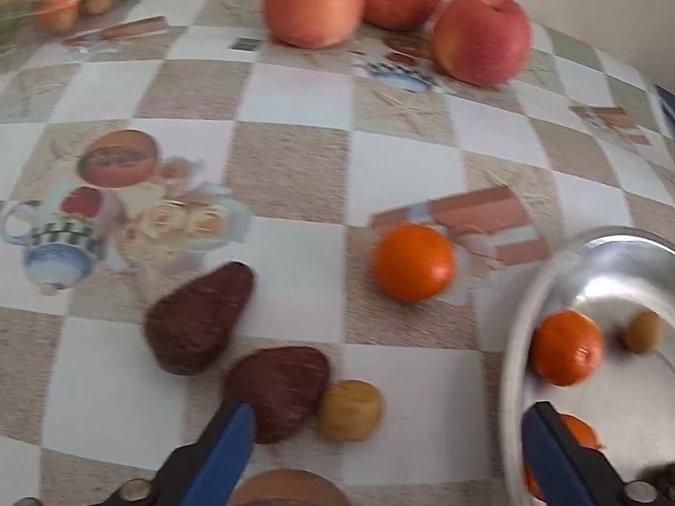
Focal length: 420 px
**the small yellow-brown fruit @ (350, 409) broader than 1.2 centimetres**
Yes

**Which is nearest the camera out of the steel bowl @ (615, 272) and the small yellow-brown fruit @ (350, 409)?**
The small yellow-brown fruit, I think.

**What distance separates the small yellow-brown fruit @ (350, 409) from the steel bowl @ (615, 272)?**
Around 17.4 centimetres, point to point.

